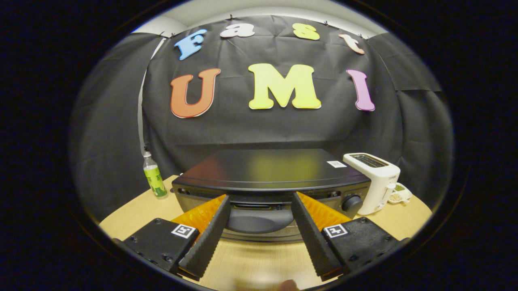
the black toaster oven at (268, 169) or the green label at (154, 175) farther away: the green label
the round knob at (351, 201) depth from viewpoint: 5 inches
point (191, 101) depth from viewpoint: 21 inches
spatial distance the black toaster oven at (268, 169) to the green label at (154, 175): 15 inches
